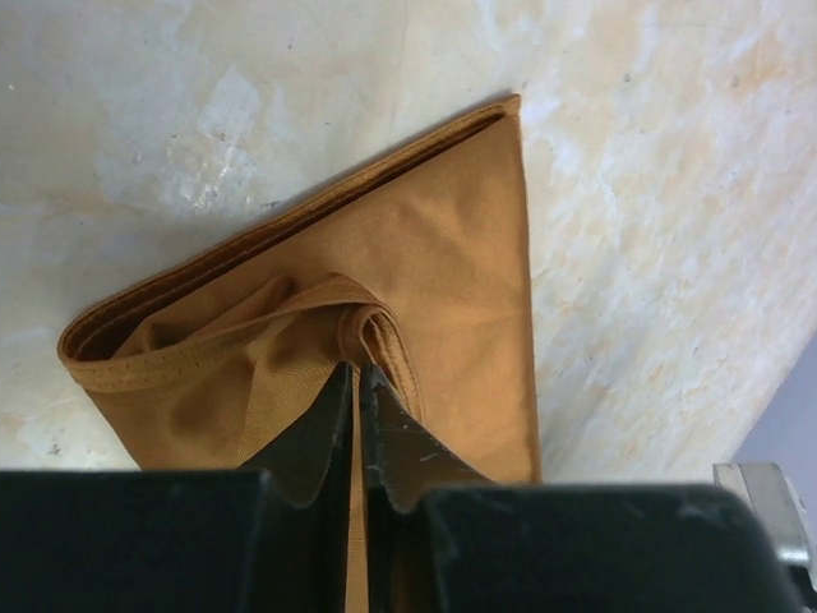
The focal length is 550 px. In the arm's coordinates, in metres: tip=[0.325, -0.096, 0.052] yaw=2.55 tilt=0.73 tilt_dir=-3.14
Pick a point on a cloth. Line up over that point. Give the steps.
Cloth: pixel (381, 277)
Where the gripper would land: (310, 340)
Offset right in the picture ~ 0.033 m
Offset up in the picture ~ 0.009 m
Picture right, in the arm's axes = (cos(yaw), sin(yaw)) = (cos(2.55), sin(2.55)) = (-0.830, 0.558)
Picture up, in the arm's axes = (-sin(yaw), cos(yaw)) = (-0.558, -0.830)
Move = offset right * picture right + offset up * picture up = 0.033 * (-0.830, 0.558) + 0.009 * (-0.558, -0.830) = (-0.032, 0.011) m
Goal = tip + move = (0.325, -0.096) + (-0.032, 0.011) = (0.293, -0.085) m
Length of the move = sqrt((-0.032)**2 + 0.011**2) = 0.034 m
Lined up before the move (within 0.02 m)? 0.034 >= 0.02, so no
